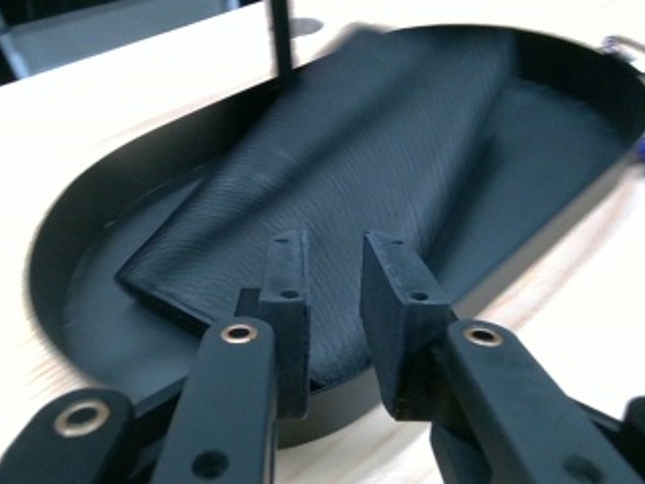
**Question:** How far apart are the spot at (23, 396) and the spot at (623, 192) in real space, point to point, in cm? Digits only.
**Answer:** 26.1

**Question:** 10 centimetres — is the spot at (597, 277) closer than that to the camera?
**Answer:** Nope

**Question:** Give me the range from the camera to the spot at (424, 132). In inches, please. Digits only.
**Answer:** 7.2

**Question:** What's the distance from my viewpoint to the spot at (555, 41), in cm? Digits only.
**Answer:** 26.0

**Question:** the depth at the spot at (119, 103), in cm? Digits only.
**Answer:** 29.3

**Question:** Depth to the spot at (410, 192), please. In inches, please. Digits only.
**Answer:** 6.5

